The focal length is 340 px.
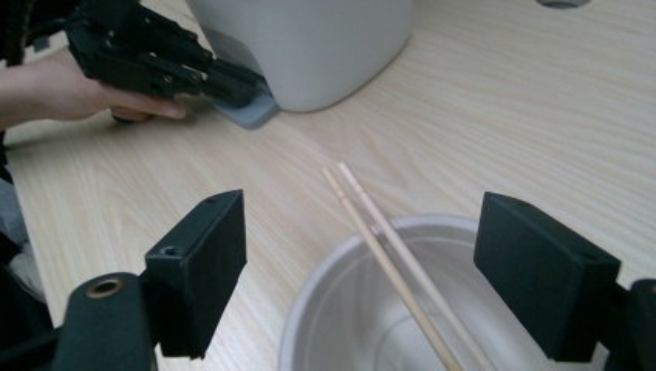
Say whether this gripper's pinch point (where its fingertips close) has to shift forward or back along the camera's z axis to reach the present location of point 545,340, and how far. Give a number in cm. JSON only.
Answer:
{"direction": "back", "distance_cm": 4.0}

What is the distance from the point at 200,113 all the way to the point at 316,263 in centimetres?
20.6

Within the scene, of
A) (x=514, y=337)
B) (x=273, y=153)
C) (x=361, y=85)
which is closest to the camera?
(x=514, y=337)

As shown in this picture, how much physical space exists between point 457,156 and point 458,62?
0.112 metres

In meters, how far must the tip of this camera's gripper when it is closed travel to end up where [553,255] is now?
0.058

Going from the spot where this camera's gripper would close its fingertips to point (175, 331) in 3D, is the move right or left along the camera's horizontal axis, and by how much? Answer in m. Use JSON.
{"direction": "left", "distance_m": 0.040}

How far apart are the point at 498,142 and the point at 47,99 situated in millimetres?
361

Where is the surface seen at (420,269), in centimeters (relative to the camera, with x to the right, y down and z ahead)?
(4.2, 3.7, 14.9)

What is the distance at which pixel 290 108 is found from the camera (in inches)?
11.64

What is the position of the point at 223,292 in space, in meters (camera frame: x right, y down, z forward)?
(-0.025, 0.026, 0.083)

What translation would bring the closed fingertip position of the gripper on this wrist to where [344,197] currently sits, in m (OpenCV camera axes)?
(0.000, -0.003, 0.069)

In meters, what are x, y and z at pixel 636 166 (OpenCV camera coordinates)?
(0.199, -0.013, 0.214)

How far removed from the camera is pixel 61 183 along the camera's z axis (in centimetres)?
30.8

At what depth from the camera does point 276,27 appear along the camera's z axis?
0.754ft

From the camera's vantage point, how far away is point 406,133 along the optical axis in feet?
0.873

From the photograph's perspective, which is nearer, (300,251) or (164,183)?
(300,251)

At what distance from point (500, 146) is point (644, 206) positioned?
0.087m

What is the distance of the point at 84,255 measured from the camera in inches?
9.98

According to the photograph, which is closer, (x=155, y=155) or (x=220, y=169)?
(x=220, y=169)

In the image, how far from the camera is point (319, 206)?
0.241 metres

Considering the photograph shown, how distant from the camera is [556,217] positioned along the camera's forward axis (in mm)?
204

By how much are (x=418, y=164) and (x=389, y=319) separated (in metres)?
0.113

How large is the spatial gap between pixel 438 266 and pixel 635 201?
0.132 metres

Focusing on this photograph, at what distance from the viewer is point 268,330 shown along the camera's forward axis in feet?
0.647

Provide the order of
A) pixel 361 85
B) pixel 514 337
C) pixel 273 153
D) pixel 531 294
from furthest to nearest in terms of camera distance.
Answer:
pixel 361 85 → pixel 273 153 → pixel 514 337 → pixel 531 294

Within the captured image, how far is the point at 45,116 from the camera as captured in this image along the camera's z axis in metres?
0.292

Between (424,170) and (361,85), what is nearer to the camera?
(424,170)
